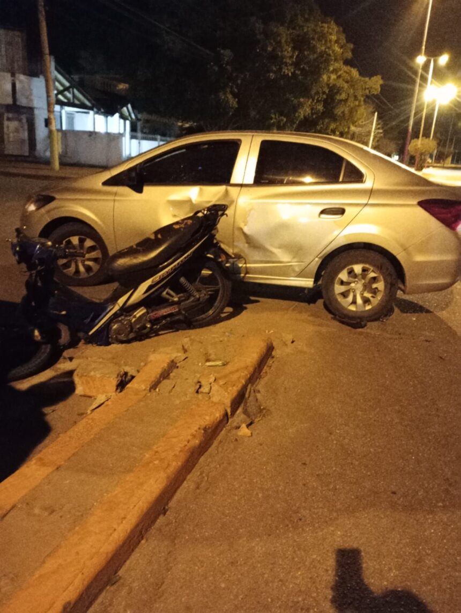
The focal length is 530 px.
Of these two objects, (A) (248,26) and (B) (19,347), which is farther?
(A) (248,26)

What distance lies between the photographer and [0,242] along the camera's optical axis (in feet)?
26.3

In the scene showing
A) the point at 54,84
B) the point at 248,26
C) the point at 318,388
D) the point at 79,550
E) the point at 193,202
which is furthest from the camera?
the point at 54,84

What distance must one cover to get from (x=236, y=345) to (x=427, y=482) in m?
1.97

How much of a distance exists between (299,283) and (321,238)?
512 millimetres

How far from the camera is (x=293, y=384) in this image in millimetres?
4086

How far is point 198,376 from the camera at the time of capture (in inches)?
156

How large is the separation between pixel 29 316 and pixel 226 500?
2.31 metres

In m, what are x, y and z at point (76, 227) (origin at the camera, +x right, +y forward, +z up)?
(-1.70, 5.87, 0.88)

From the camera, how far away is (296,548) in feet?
8.21

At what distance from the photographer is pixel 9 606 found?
201cm

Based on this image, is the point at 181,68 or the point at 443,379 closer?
the point at 443,379

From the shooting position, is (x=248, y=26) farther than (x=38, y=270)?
Yes

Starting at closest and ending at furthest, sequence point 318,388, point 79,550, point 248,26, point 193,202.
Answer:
point 79,550
point 318,388
point 193,202
point 248,26

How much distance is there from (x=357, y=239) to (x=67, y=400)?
9.87ft

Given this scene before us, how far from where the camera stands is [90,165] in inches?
1130

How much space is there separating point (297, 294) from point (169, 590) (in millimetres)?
4419

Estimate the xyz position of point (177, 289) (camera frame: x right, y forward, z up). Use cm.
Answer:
(-49, 486, 16)

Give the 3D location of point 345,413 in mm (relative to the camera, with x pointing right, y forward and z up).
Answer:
(805, 3719, -751)

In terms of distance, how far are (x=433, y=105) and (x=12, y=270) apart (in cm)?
5840

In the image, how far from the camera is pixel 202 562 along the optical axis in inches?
95.5

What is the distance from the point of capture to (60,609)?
2.00 m

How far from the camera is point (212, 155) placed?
18.0ft
